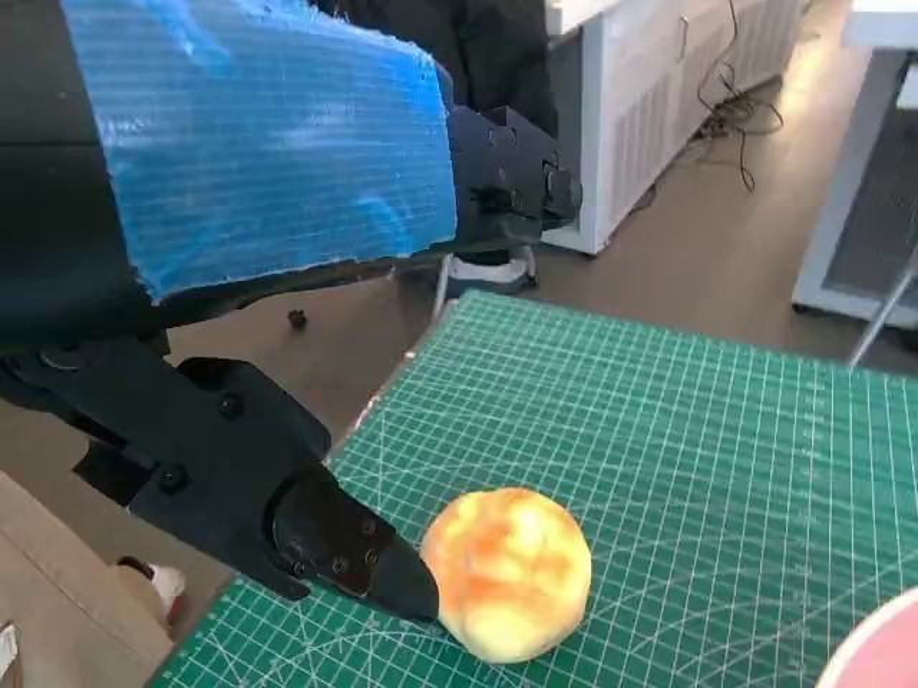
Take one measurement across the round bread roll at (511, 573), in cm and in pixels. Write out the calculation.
Actual size ≈ 7.4 cm
Edge pixels: (487, 490), (536, 656)
Apparent size = √((536 - 487)² + (656 - 490)²) = 173 px
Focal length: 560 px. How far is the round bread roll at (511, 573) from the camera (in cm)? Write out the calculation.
Depth = focal length × actual size / apparent size = 560 × 7.4 / 173 = 24.0 cm
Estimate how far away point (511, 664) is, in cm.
25.3
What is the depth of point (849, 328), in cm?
134.8
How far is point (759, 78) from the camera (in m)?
2.409
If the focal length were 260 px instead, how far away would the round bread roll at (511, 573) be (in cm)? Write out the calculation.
Depth = focal length × actual size / apparent size = 260 × 7.4 / 173 = 11.1 cm
